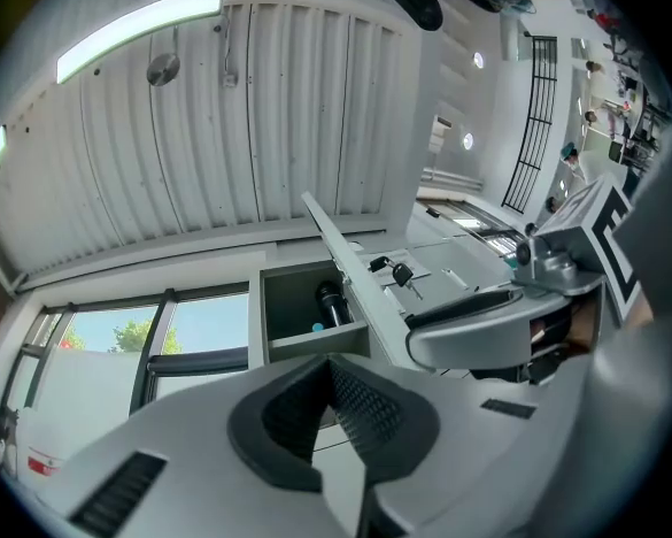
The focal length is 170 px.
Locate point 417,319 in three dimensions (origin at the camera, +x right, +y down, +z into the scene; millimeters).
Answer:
(68, 42, 136)

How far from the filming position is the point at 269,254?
1275 mm

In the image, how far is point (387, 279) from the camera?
0.514m

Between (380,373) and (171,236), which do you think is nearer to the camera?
(380,373)

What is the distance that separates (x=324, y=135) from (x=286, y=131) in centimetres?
30.3

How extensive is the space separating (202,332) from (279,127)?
1.637 m

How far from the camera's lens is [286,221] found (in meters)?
1.488

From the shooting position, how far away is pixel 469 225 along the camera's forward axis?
3295 mm

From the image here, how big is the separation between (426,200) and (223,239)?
4822mm

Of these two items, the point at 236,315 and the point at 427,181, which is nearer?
the point at 236,315

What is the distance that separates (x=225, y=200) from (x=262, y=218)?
1.161ft

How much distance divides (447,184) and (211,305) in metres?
5.934

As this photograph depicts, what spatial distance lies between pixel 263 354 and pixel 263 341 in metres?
0.031

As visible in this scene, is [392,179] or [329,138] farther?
[392,179]

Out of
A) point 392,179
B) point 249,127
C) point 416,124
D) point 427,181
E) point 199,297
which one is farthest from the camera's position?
point 427,181

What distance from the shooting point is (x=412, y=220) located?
2.112 meters

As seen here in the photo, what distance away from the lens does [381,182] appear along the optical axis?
160.6cm

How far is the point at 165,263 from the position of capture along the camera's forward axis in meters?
1.057

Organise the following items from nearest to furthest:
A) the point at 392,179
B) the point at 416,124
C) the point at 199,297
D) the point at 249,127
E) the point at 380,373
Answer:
1. the point at 380,373
2. the point at 249,127
3. the point at 416,124
4. the point at 199,297
5. the point at 392,179

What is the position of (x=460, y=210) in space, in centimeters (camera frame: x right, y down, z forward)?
(347.9, -159.3, 416.1)

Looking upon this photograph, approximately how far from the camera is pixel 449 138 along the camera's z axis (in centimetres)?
366.8

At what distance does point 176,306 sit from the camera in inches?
45.15

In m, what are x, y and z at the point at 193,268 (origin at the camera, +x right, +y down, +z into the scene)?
(-1.147, 0.001, 1.149)
